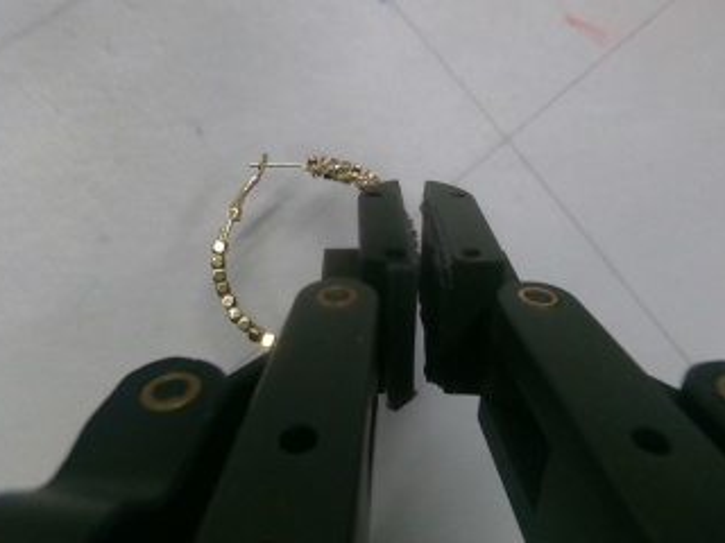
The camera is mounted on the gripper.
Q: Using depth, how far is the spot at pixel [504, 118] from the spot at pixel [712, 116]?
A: 6.4 centimetres
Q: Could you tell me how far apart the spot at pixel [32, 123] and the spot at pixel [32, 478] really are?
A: 8.0 centimetres
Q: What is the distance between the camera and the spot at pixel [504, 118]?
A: 13.1 centimetres
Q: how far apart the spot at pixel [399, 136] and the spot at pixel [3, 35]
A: 9.7 centimetres
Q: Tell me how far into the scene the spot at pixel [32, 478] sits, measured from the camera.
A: 10.8 centimetres
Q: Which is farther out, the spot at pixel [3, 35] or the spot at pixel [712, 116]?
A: The spot at pixel [712, 116]
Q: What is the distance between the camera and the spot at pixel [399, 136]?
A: 12.6 centimetres
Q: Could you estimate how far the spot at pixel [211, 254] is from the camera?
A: 11.7 centimetres
